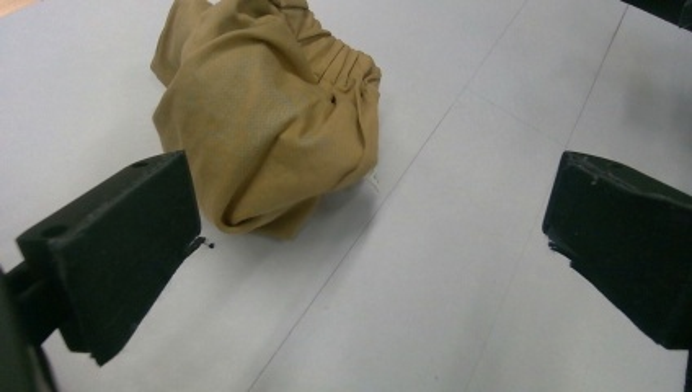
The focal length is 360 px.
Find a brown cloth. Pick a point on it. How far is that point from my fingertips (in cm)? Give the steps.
Where the fingertips would meet: pixel (361, 180), depth ≈ 10.8 cm
Brown cloth: pixel (268, 108), depth ≈ 14.9 cm
Forward = object depth − fingertip depth = 14.9 − 10.8 = 4.1 cm
Right of the fingertips ≈ -3.7 cm
Down from the fingertips ≈ -3.2 cm
Total distance = √(forward² + right² + down²) = √(4.1² + (-3.7)² + (-3.2)²) = 6.4 cm
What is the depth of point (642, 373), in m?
0.203
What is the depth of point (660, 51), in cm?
35.5
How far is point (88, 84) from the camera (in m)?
0.240
